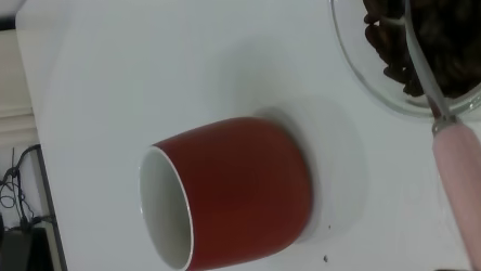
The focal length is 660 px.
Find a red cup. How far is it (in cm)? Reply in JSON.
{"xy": [226, 185], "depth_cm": 37.6}
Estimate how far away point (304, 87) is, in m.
0.400
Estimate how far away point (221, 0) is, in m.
0.462
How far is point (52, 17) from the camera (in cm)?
80.9
